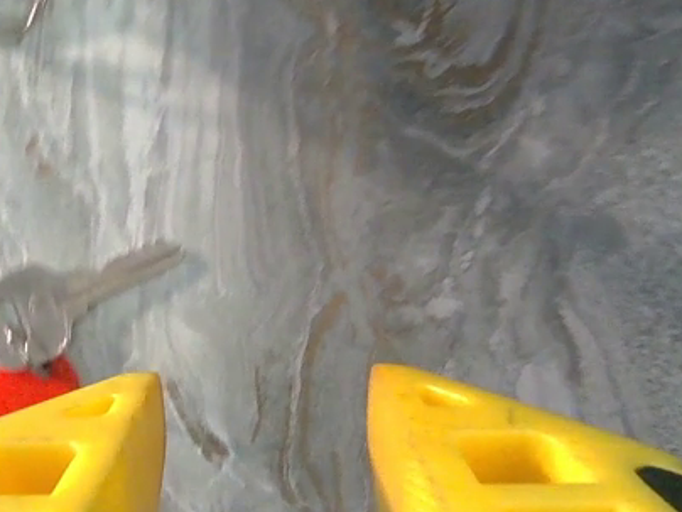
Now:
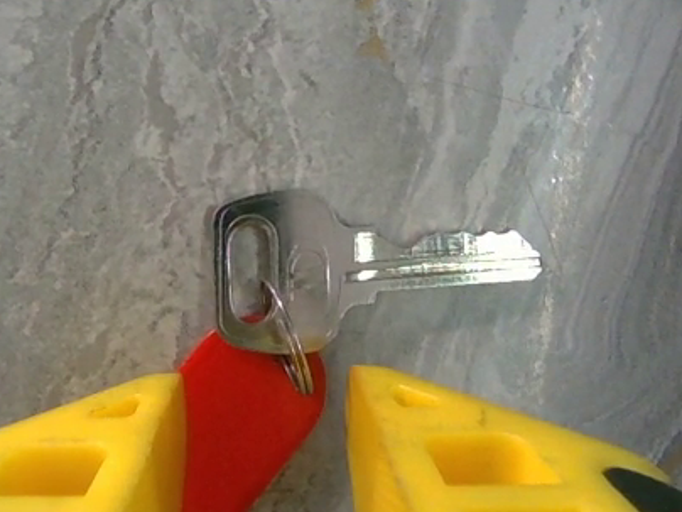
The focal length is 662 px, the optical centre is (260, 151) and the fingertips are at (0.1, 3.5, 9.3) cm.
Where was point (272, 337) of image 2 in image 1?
[33, 355]
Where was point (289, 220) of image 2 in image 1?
[26, 285]
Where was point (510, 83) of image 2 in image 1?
[130, 157]
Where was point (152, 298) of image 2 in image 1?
out of view
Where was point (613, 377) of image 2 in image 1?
[259, 298]
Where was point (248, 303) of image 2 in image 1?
[15, 341]
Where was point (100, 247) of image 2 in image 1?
out of view
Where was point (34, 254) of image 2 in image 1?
out of view
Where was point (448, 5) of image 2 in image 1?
[79, 128]
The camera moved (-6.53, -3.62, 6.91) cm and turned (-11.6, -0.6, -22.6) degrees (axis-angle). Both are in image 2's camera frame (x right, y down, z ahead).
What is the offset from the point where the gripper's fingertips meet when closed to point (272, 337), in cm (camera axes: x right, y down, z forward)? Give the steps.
In image 1: (33, 355)
Lens distortion: small
Without the rotation = (33, 355) rotated by (11.6, 0.6, 22.6) degrees = (13, 121)
Disparity in x = 13 - 272 = -259 px
Pixels from centre = 13 - 260 = -247 px
Depth = (focal length × move right - pixels from centre × move ahead) / disparity = (662 × (-6.53) - (-247) × 6.91) / (-259) = (-4322.86 - (-1706.77)) / (-259) = -2616.09 / (-259) = 10.1 cm
Right of the camera = (x - centre x) × depth / focal length = (272 - 260) × 10.1 / 662 = 0.2 cm
Down from the camera = (y - centre y) × depth / focal length = (337 - 151) × 10.1 / 662 = 2.8 cm
From the fingertips = (right, down, depth) - fingertips = (0.2, 2.8, 10.1) - (0.1, 3.5, 9.3) = (0.1, -0.7, 0.8) cm
Between the fingers? maybe
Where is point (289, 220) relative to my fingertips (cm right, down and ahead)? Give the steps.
In image 1: (26, 285)
Lens distortion: small
Without the rotation = (26, 285) rotated by (11.6, 0.6, 22.6) degrees = (28, 55)
Disparity in x = 28 - 289 = -261 px
Pixels from centre = 28 - 260 = -232 px
Depth = (focal length × move right - pixels from centre × move ahead) / disparity = (662 × (-6.53) - (-232) × 6.91) / (-261) = (-4322.86 - (-1603.12)) / (-261) = -2719.74 / (-261) = 10.4 cm
Right of the camera = (x - centre x) × depth / focal length = (289 - 260) × 10.4 / 662 = 0.5 cm
Down from the camera = (y - centre y) × depth / focal length = (220 - 151) × 10.4 / 662 = 1.1 cm
From the fingertips = (right, down, depth) - fingertips = (0.5, 1.1, 10.4) - (0.1, 3.5, 9.3) = (0.4, -2.4, 1.1) cm
Between the fingers? no
